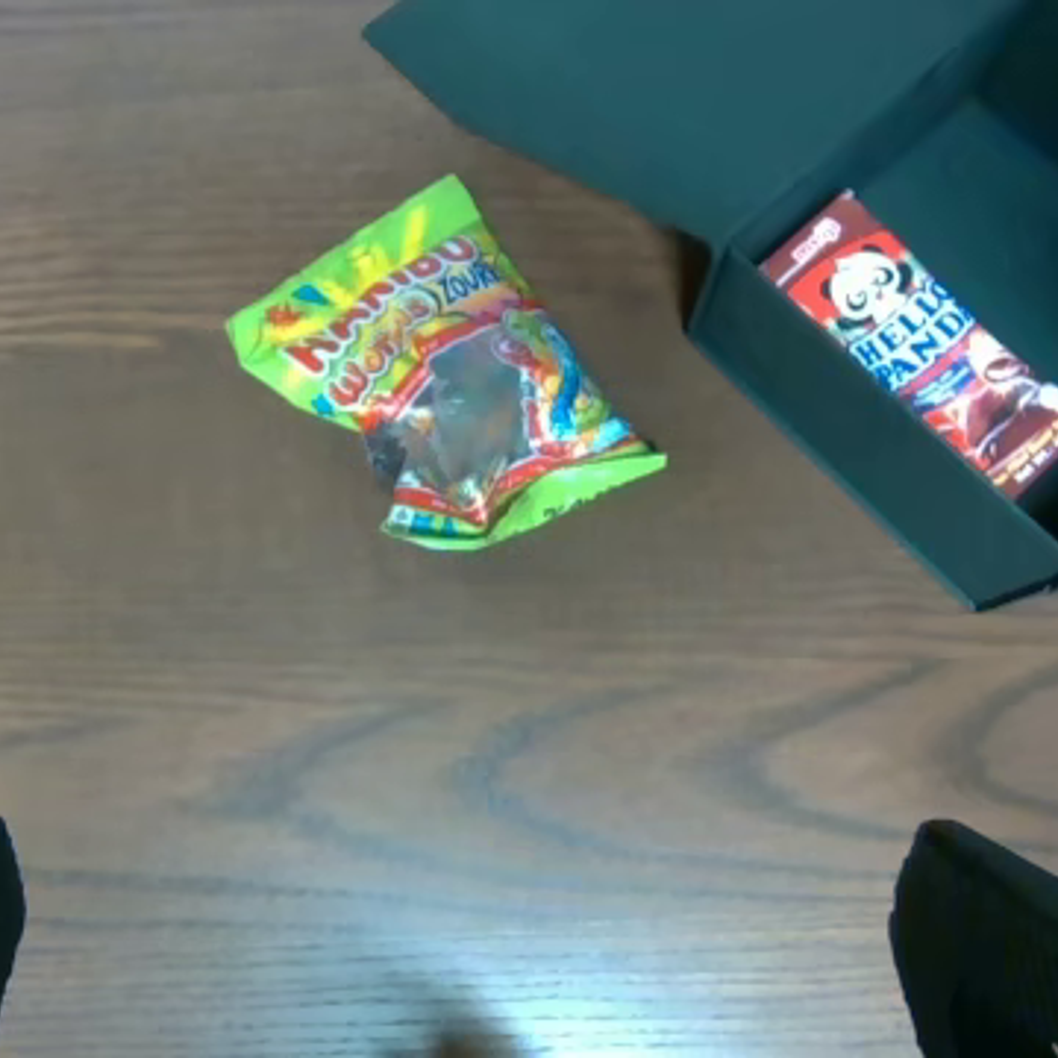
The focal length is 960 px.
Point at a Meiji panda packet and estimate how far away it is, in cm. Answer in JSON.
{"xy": [847, 274], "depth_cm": 39.7}
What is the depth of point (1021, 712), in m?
0.406
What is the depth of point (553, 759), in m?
0.413
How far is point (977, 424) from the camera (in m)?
0.384
